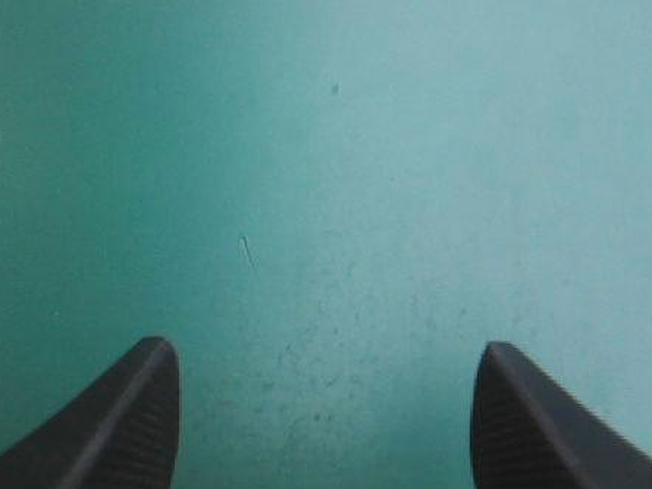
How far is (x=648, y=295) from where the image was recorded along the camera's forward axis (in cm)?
31.2

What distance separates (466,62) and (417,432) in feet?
0.571

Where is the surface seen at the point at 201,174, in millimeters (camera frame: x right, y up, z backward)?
(-62, 35, -359)

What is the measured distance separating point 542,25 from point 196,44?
17.5 centimetres

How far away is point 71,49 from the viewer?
38.9cm

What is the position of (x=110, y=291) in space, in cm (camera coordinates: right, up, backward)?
(-10.4, -2.3, -35.3)

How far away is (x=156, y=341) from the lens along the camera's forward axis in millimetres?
117

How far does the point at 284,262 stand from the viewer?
0.341 m

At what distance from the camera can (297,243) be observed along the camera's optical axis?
0.342 m

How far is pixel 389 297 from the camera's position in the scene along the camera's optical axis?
0.330 m

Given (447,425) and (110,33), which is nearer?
(447,425)

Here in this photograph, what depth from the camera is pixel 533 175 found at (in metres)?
0.331

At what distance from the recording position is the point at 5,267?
1.198 feet

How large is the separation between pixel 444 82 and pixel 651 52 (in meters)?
0.094

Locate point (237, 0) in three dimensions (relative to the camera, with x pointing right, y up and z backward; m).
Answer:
(-0.047, 0.130, -0.379)

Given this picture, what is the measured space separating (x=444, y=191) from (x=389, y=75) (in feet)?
0.216

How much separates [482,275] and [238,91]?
0.498ft

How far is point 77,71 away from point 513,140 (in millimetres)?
230

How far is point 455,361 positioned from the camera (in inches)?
12.52

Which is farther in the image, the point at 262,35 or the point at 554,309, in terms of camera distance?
the point at 262,35
